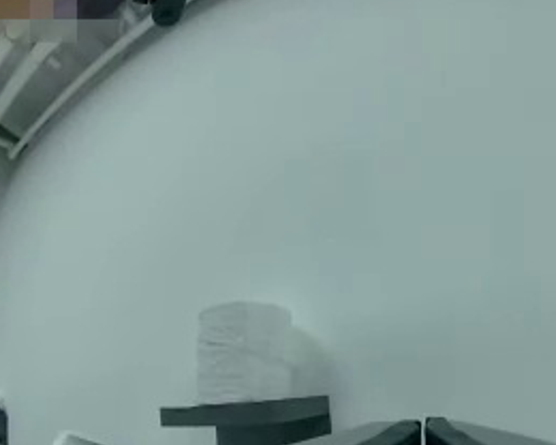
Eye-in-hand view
1. how far apart pixel x=394, y=69 and the roll at pixel x=244, y=347
Around 518 millimetres
2. From where this photo was taken, how far away is the roll at pixel x=244, y=347?
Around 317 millimetres
3. How far away does pixel x=467, y=152 sit from the point where this was shot?
Around 382 millimetres
4. Work out how far pixel x=426, y=63 is from the camera's viewpoint.
Around 512 millimetres
